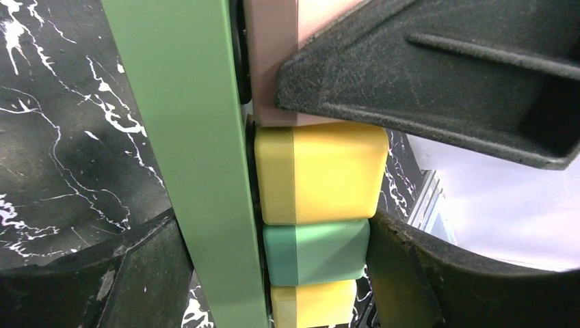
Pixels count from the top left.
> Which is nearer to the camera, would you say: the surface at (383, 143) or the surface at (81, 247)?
surface at (383, 143)
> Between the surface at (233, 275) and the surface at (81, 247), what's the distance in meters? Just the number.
0.157
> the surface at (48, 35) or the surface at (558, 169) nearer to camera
surface at (558, 169)
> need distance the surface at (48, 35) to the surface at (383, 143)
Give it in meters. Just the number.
0.243
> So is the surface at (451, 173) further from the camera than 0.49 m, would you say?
yep
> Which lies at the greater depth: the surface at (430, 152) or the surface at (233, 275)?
surface at (430, 152)
